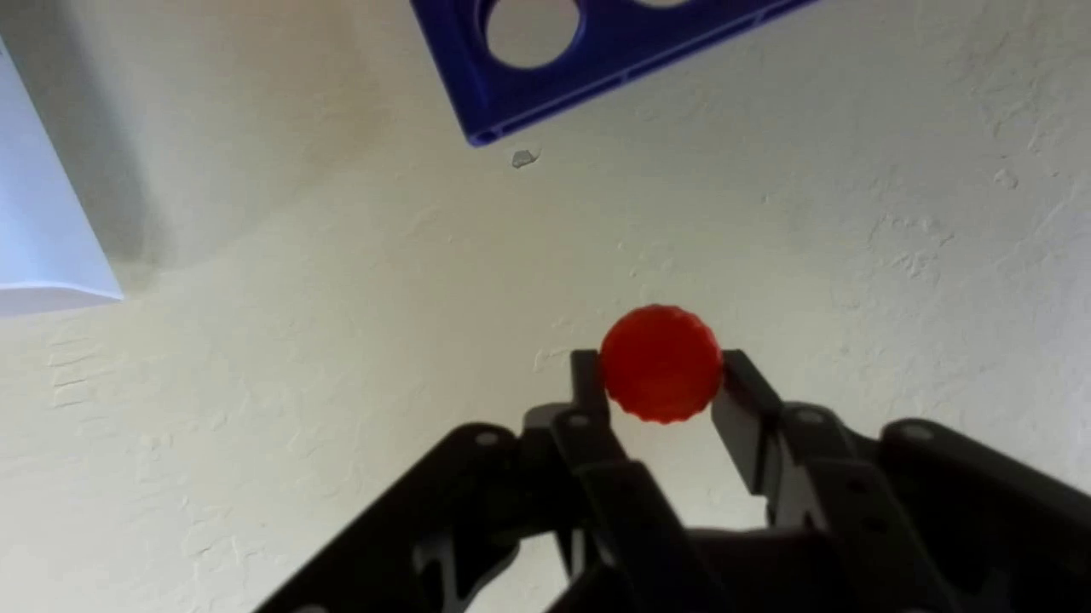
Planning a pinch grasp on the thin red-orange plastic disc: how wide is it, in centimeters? 3.0 cm
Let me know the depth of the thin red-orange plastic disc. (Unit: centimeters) 15.2 cm
